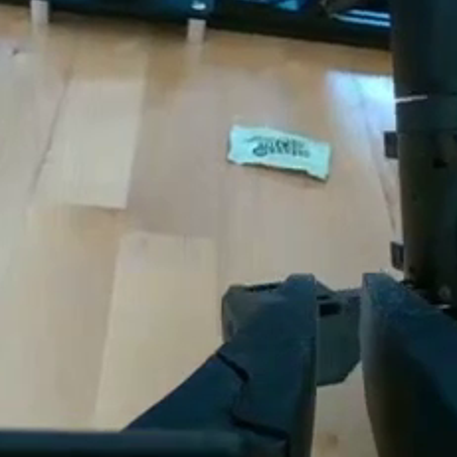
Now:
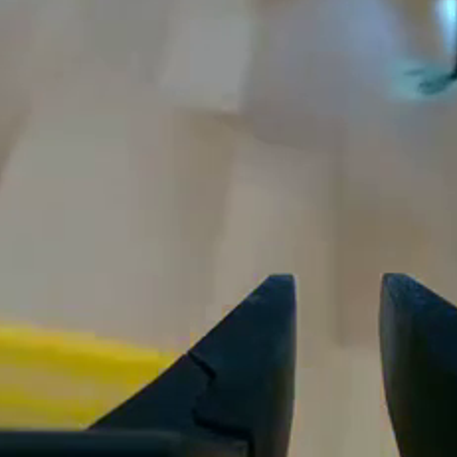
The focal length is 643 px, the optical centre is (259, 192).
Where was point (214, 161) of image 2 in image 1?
[101, 257]
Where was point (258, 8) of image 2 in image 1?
[146, 102]
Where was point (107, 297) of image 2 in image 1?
out of view
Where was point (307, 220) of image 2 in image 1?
[193, 307]
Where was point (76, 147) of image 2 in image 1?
out of view
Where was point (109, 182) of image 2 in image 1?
out of view
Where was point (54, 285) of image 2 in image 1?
out of view
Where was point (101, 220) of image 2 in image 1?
out of view
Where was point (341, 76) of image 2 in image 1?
[227, 160]
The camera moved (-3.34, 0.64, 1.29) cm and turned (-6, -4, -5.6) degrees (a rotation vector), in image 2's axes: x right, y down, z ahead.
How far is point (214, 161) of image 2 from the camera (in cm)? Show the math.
Match in image 1: (101, 257)
Lens distortion: small
With the camera's turn undone = (101, 257) rotated by (6, 4, 5.6) degrees = (146, 176)
Shift in x = 146 − 214 = -68 px
Pixels from centre = 146 − 259 = -113 px
Depth = (focal length × move right − pixels from centre × move ahead) ÷ shift = (643 × (-3.34) − (-113) × 1.29) ÷ (-68) = (-2147.62 − (-145.77)) ÷ (-68) = -2001.85 ÷ (-68) = 29.4 cm
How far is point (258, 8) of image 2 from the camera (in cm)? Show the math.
Match in image 1: (146, 102)
Lens distortion: small
With the camera's turn undone = (146, 102) rotated by (6, 4, 5.6) degrees = (203, 25)
Shift in x = 203 − 258 = -55 px
Pixels from centre = 203 − 259 = -56 px
Depth = (focal length × move right − pixels from centre × move ahead) ÷ shift = (643 × (-3.34) − (-56) × 1.29) ÷ (-55) = (-2147.62 − (-72.24)) ÷ (-55) = -2075.38 ÷ (-55) = 37.7 cm
